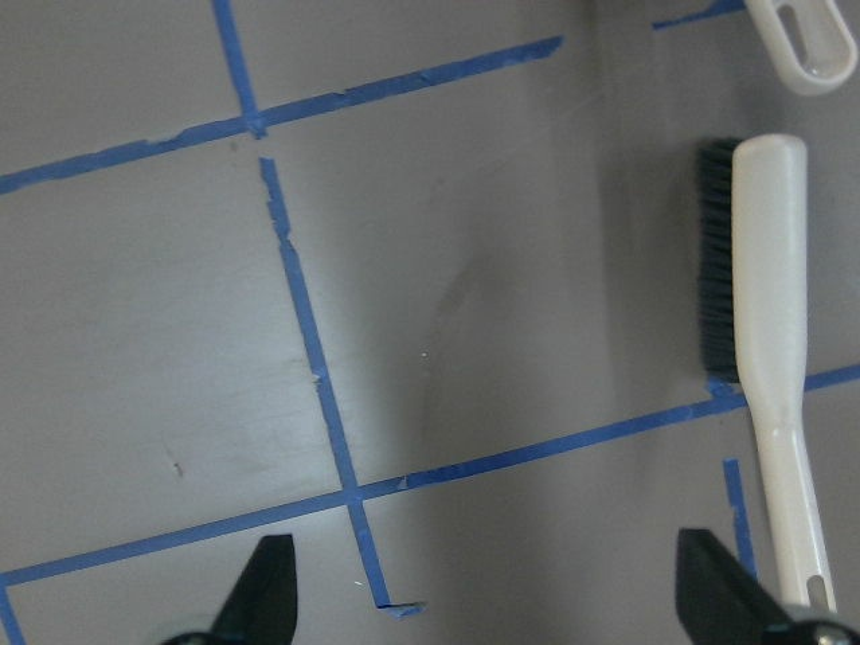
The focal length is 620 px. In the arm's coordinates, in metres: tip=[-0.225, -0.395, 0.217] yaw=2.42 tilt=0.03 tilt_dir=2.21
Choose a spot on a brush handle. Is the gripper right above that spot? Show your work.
Brush handle: at (769, 164)
Where the gripper would land: (446, 373)
Gap right in the picture ≈ 0.165 m
Gap up in the picture ≈ 0.115 m
Picture right, in the arm's axes = (cos(yaw), sin(yaw)) = (cos(2.42), sin(2.42)) = (-0.751, 0.661)
Picture up, in the arm's axes = (-sin(yaw), cos(yaw)) = (-0.661, -0.751)
Move = gap right · picture right + gap up · picture up = 0.165 · (-0.751, 0.661) + 0.115 · (-0.661, -0.751) = (-0.200, 0.023) m
Goal = tip + move = (-0.225, -0.395) + (-0.200, 0.023) = (-0.425, -0.372) m
Distance to move = √((-0.200)² + 0.023²) = 0.201 m
Lined up (within 0.02 m)? 0.201 ≥ 0.02, so no
